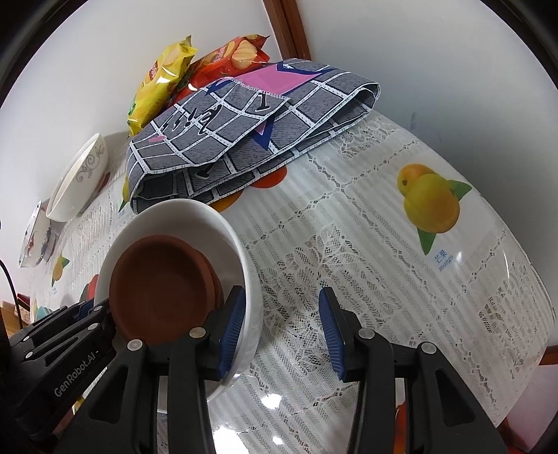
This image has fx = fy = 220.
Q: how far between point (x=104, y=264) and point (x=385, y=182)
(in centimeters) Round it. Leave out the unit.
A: 22
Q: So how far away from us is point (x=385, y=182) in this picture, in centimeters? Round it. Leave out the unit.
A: 15
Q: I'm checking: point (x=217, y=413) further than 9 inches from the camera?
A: No
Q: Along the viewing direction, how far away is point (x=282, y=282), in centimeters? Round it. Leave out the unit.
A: 14
